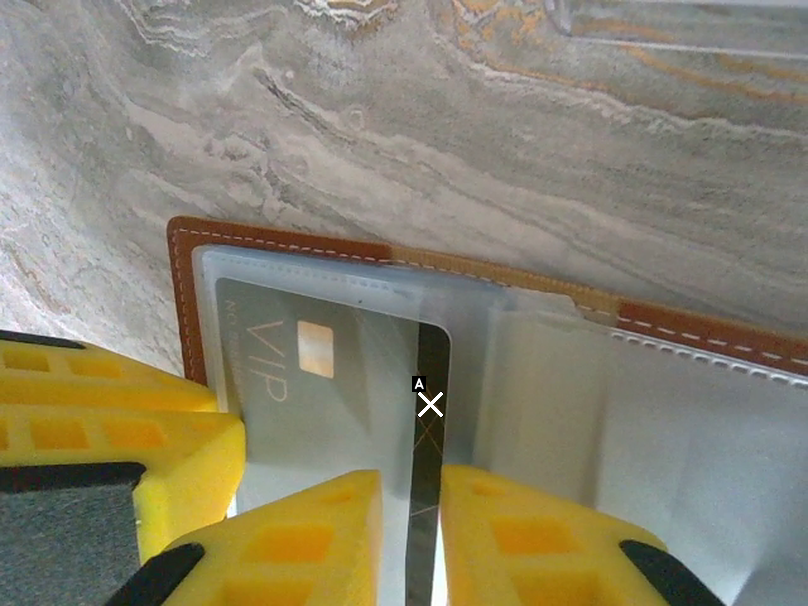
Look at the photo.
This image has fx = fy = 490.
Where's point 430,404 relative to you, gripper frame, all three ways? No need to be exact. 3 millimeters to the right / 16 millimeters up / 5 millimeters forward
